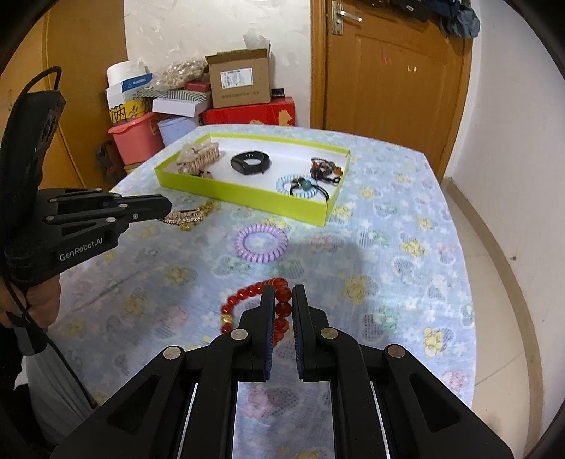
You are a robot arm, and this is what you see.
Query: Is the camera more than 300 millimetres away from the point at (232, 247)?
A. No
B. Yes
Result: A
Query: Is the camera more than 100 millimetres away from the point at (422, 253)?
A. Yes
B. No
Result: A
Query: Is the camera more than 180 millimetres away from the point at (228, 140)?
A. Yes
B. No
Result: A
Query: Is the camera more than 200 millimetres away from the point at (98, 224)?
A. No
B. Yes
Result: A
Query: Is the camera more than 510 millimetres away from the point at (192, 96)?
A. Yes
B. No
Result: A
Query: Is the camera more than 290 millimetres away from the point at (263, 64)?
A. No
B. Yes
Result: B
